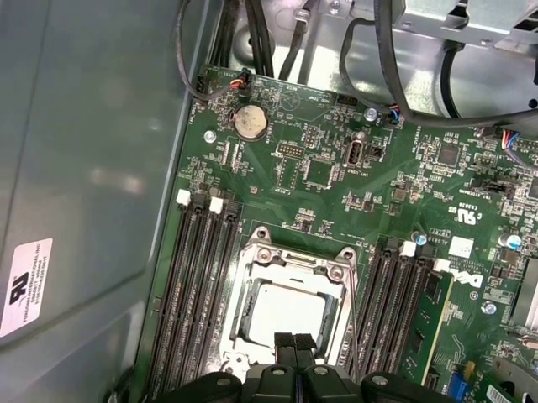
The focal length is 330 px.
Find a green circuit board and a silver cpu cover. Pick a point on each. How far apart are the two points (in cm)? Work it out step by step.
Green circuit board: at (320, 205), depth ≈ 20.9 cm
Silver cpu cover: at (287, 291), depth ≈ 20.6 cm
Offset in the image plane ≈ 5.8 cm
Depth offset = 20.9 - 20.6 = 0.3 cm
Straight-line distance = √(offset in the image plane² + depth offset²) = √(5.8² + 0.3²) = 5.8 cm
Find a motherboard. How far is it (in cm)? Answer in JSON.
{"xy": [363, 230], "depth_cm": 20.9}
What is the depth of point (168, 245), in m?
0.217
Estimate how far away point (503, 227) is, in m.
0.203
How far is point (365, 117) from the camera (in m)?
0.205
